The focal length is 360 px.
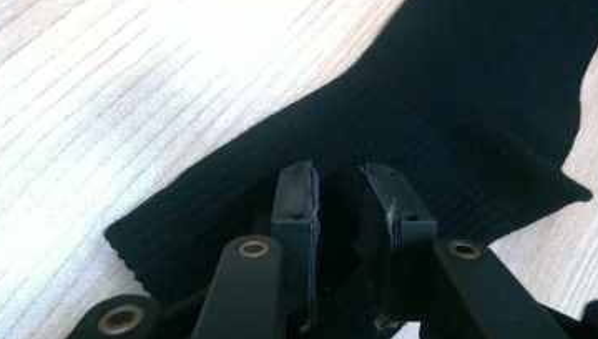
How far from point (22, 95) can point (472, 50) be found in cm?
15.4

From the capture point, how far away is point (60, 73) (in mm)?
109

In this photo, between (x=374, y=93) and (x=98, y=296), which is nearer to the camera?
(x=98, y=296)

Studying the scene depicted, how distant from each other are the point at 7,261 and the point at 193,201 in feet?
0.170

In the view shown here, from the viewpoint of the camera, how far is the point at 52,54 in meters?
0.111

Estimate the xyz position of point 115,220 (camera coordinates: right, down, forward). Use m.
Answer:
(-0.052, 0.014, 0.102)

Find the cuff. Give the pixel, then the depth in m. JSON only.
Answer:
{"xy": [450, 148], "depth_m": 0.117}

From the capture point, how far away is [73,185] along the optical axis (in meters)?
0.102

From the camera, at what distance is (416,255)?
0.073 m

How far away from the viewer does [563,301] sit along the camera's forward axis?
0.122 metres

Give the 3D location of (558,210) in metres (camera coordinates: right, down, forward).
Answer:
(0.096, 0.015, 0.130)

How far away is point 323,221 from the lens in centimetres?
9.7

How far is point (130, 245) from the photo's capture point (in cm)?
9.6

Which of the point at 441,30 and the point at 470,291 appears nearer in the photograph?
the point at 470,291

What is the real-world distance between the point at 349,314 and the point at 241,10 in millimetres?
105

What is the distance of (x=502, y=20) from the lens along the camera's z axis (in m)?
0.147

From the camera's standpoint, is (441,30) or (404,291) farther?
(441,30)
